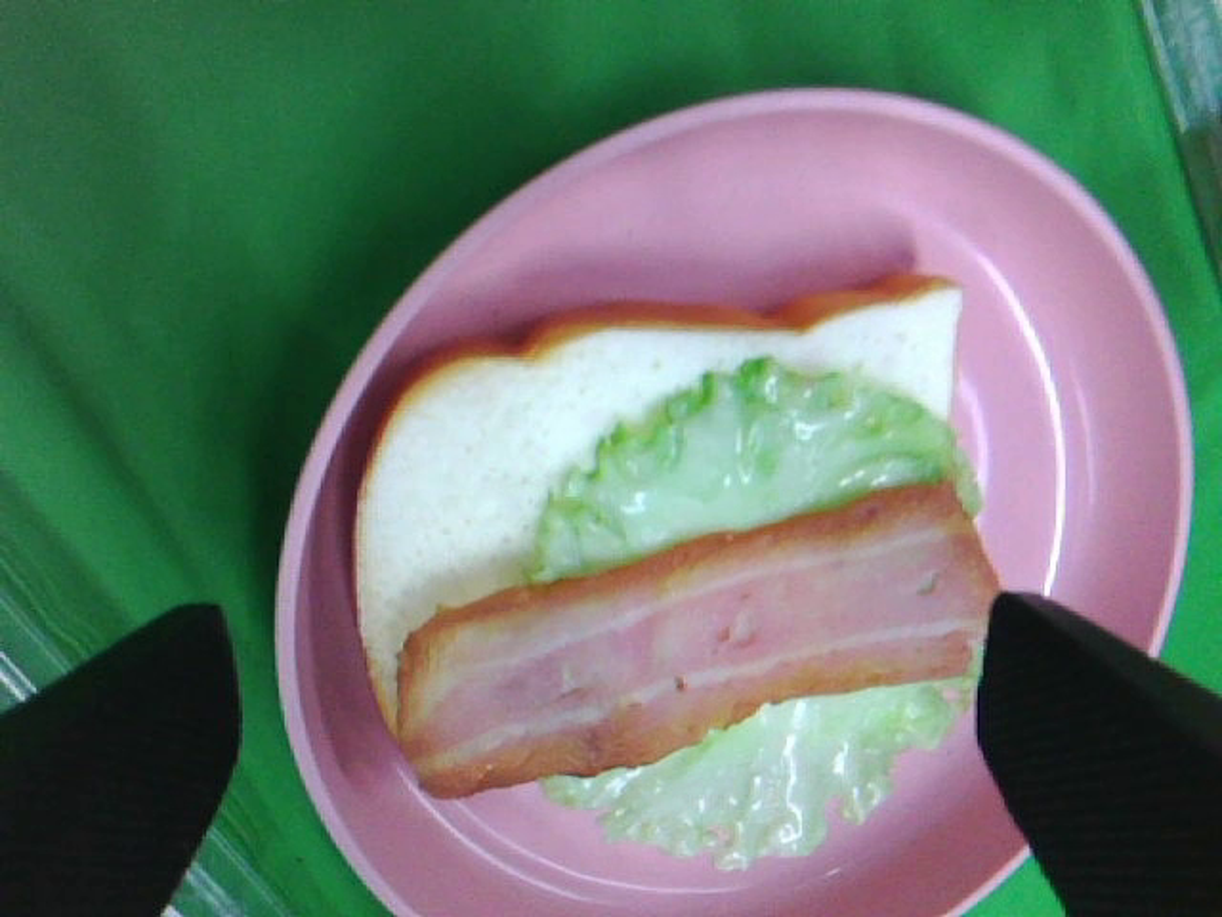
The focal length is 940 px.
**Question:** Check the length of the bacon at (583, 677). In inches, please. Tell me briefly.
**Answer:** It measures roughly 5.2 inches.

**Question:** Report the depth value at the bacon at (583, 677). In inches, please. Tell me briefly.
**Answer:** Looks like 7.7 inches.

